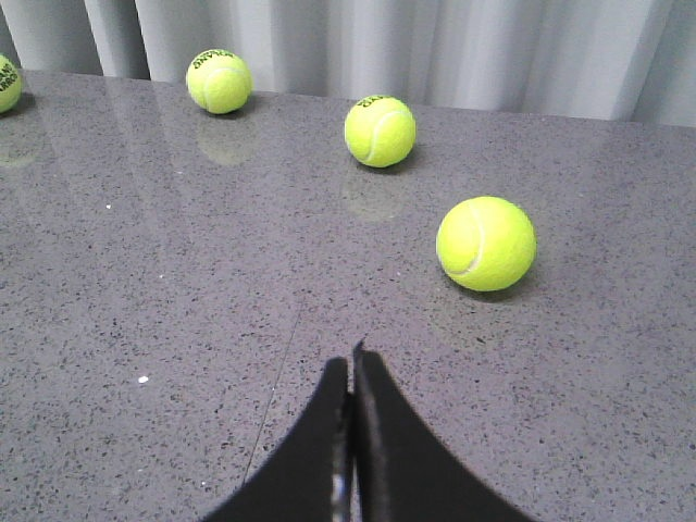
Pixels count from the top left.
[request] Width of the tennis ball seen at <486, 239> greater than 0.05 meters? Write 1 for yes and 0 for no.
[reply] 1
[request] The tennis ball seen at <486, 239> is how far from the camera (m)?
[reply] About 0.353 meters
